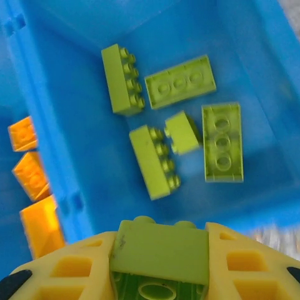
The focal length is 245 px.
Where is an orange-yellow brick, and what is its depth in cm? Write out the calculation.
Location: (32, 175)
Opposite edges: (23, 156), (39, 201)
Apparent span = √((39 - 23)² + (201 - 156)²) = 48 px
Real span ≈ 5.5 cm
Distance from the camera = focal length × real span / apparent span = 245 × 5.5 / 48 = 28.1 cm
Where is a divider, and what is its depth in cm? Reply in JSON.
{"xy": [41, 119], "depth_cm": 16.6}
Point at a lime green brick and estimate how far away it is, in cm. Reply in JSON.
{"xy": [160, 247], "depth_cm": 7.4}
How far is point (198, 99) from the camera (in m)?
0.237
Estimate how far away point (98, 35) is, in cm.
24.6
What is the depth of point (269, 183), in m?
0.215
